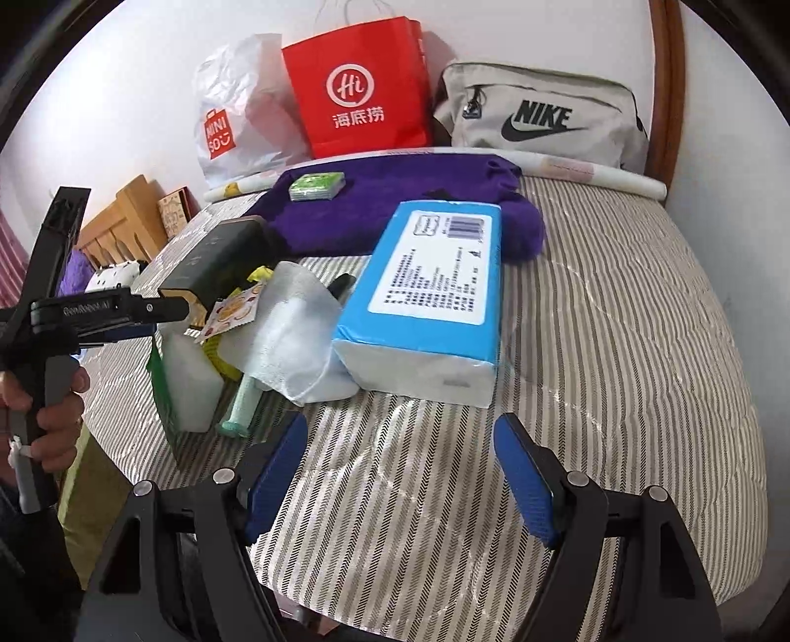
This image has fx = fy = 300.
To fit around the blue tissue pack, the fingers should spread 8.7cm.
The distance of the white Miniso bag near [248, 132] from the red paper bag near [358, 79] is about 22.3cm.
Looking through the camera, the white Miniso bag near [248, 132] is about 41.6cm away.
